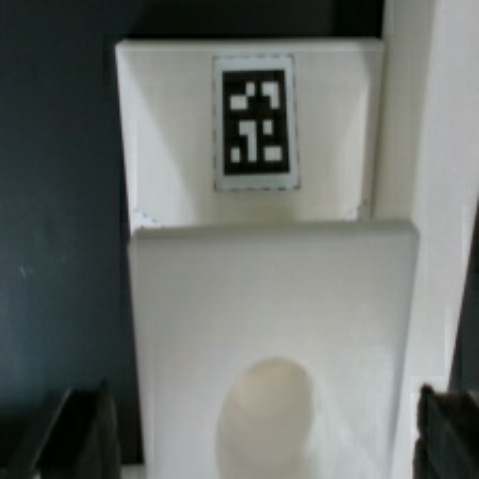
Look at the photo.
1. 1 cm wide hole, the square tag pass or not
no
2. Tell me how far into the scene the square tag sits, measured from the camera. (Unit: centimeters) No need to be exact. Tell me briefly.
The distance between the lens and the square tag is 11 cm.
